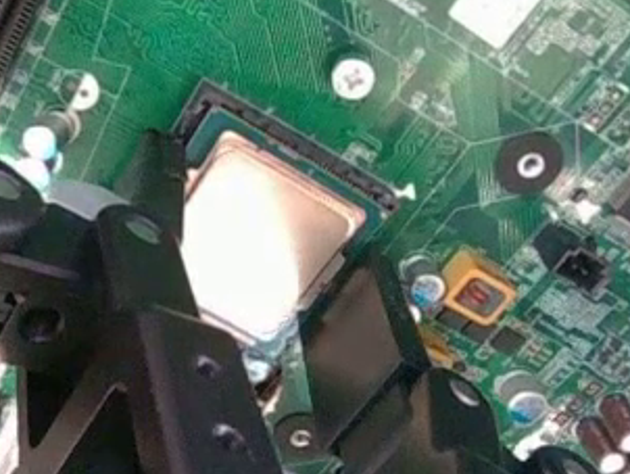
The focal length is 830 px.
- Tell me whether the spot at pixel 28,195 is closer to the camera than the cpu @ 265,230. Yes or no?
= Yes.
